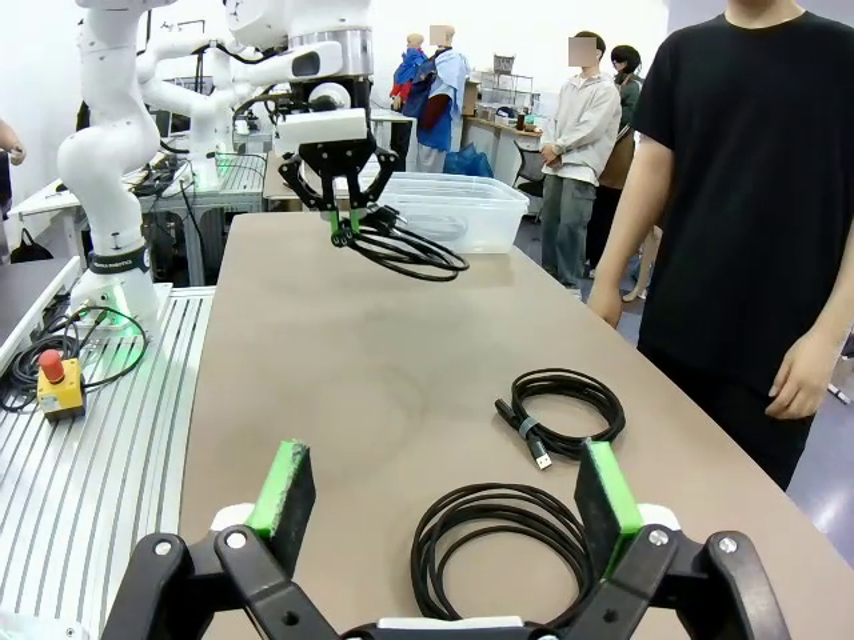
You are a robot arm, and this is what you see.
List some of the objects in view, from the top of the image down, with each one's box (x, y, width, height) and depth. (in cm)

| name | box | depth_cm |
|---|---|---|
| blue plastic bag | [443, 144, 51, 33] | 366.4 |
| clear plastic bin | [379, 173, 149, 80] | 87.7 |

